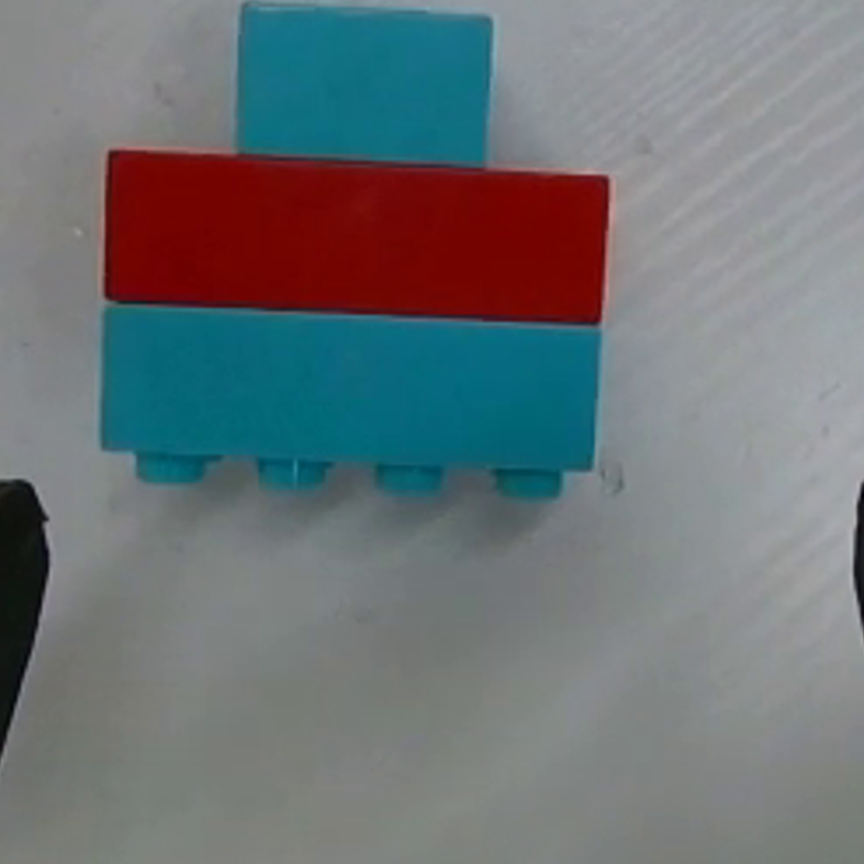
Prompt: If you stood in front of the camera, facing it, which way, left or right, would you turn your head to look straight at the red block at x=208, y=229?
Response: right

Prompt: The red block at x=208, y=229 sits toward which compass direction, west or east, if this photo was taken with the camera level and looking south?
Response: east

